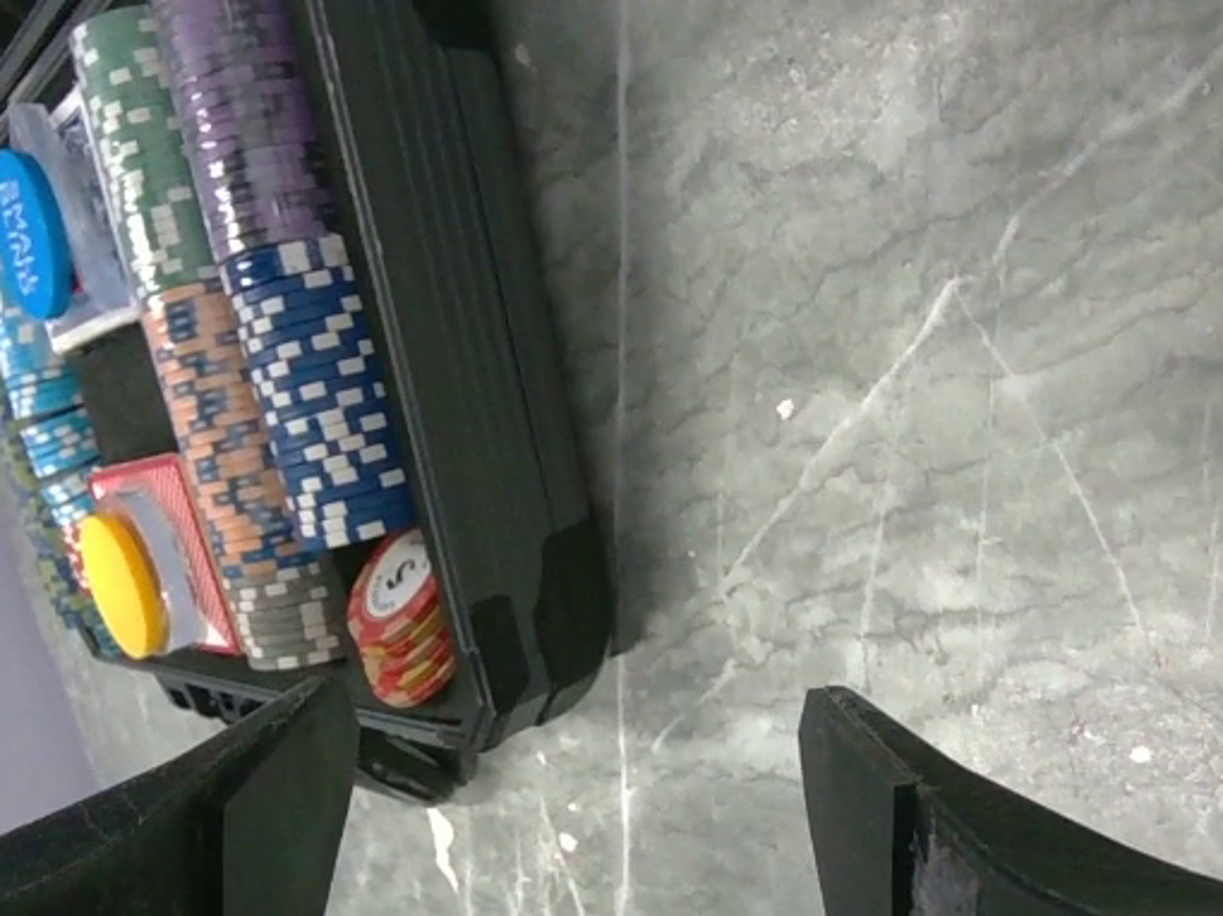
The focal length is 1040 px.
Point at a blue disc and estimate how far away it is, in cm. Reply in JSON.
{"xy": [25, 229], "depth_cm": 30.7}
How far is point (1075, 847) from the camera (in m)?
0.08
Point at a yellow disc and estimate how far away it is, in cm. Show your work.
Position in the image: (123, 583)
Opposite edges: (94, 512), (152, 656)
Apparent span = √((152 − 94)² + (656 − 512)²) = 155 px
Physical span ≈ 5.0 cm
Distance from the camera = focal length × physical span ÷ apparent span = 1040 × 5.0 ÷ 155 = 33.5 cm
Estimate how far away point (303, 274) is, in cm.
22.7
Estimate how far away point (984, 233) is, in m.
0.18
